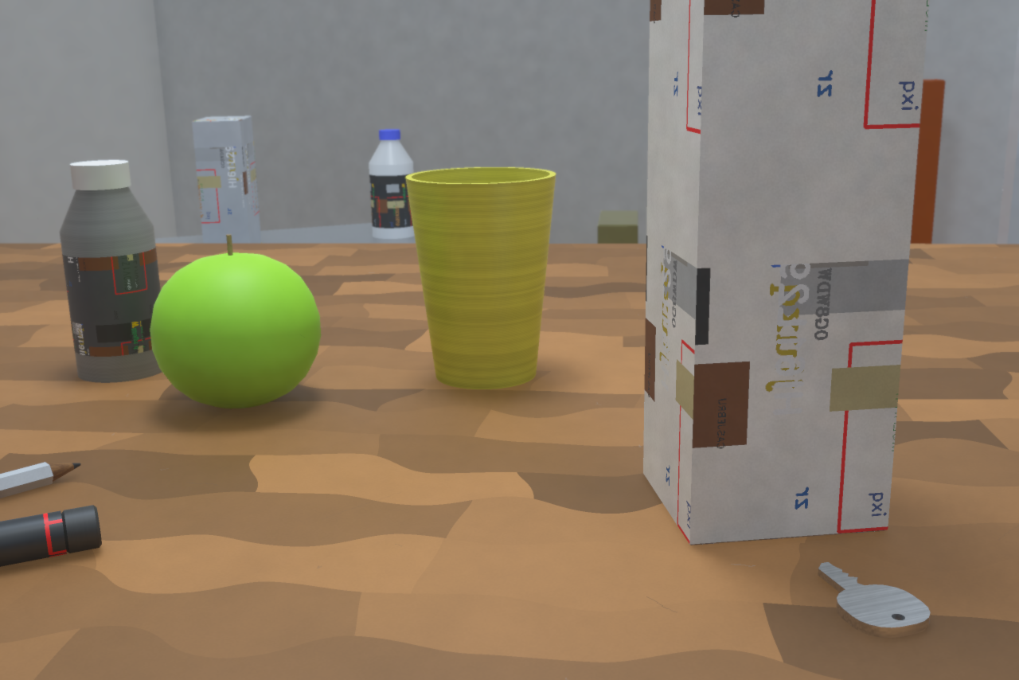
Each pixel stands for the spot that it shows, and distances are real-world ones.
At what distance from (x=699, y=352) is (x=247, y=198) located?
1103mm

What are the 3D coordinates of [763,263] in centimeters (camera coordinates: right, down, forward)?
(8.5, -2.6, 36.1)

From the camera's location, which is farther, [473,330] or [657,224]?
[473,330]

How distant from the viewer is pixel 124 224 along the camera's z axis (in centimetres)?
57.9

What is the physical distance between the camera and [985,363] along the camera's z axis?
23.50 inches

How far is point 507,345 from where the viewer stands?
1.844 feet

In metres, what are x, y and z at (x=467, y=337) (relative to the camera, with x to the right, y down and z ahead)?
(-0.022, -0.001, 0.559)

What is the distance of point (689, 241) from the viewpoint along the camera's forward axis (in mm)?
365

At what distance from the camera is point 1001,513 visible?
0.407 metres

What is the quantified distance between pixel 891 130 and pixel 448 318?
265 millimetres

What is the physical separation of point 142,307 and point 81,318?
1.28 inches

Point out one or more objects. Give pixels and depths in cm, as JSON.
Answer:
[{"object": "bottle", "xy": [109, 275], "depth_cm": 57.8}]

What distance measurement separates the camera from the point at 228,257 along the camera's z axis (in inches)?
20.83

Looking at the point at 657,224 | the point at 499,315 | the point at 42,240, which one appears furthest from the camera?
the point at 42,240

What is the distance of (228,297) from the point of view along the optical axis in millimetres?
507

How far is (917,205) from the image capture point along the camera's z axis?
2908mm

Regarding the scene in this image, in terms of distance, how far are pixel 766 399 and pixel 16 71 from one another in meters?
3.947

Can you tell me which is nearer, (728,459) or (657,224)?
(728,459)
